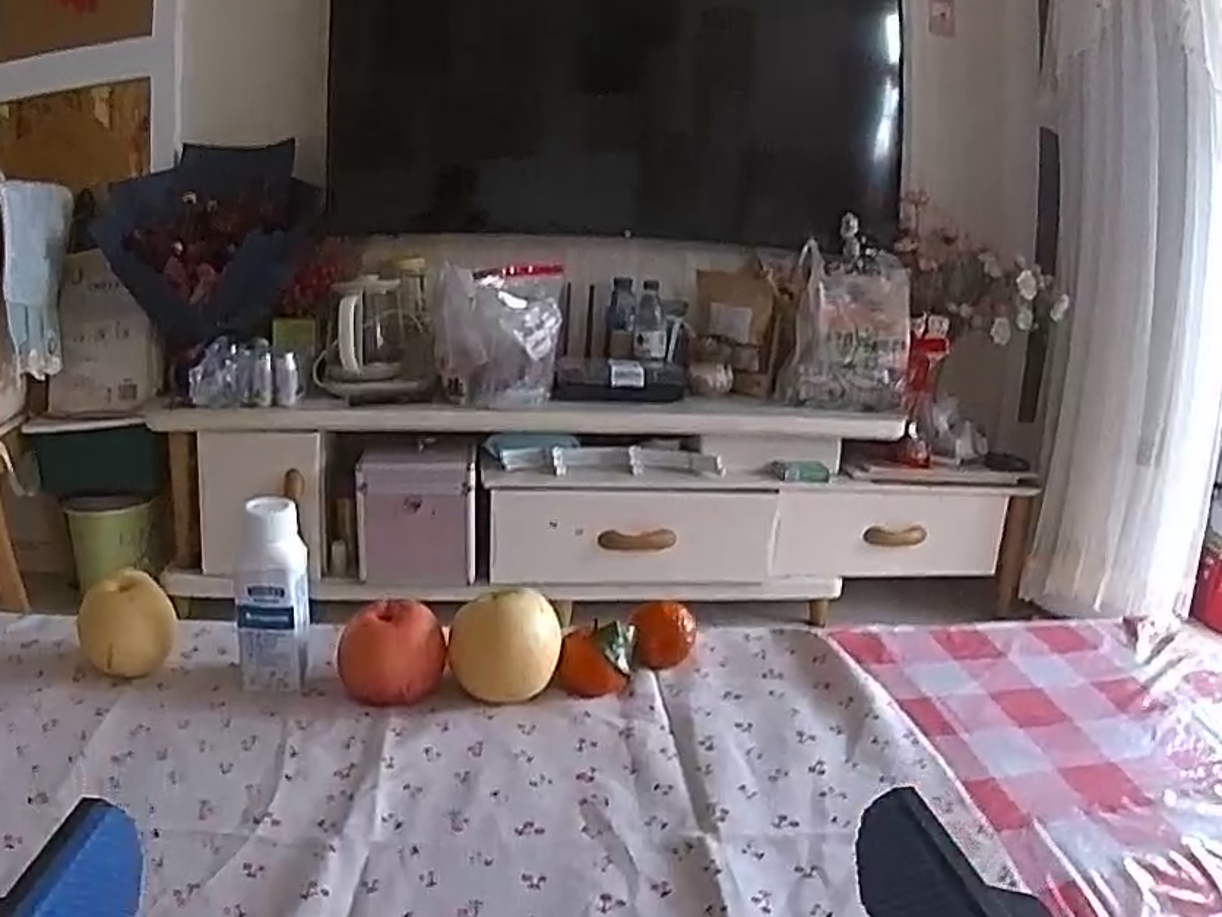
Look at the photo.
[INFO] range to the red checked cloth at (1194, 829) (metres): 0.45
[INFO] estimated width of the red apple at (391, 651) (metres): 0.07
